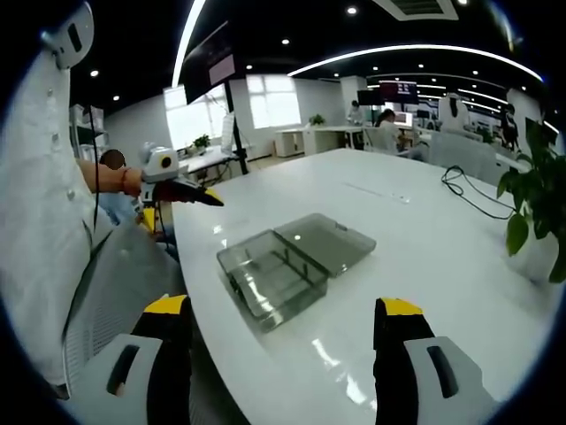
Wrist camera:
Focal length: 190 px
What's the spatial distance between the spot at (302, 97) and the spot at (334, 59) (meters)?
1.868 meters.
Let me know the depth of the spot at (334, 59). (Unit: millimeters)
3371 millimeters.
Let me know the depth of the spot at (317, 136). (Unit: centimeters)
373.6 centimeters.
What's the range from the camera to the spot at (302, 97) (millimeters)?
5089 millimeters.
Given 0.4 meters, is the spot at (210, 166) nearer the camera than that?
No.
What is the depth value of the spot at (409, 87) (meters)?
1.689 meters.
